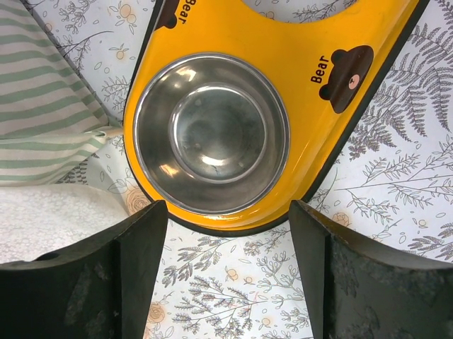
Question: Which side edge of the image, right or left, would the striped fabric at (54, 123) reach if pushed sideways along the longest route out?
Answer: right

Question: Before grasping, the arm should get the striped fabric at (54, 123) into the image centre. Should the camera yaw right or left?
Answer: left

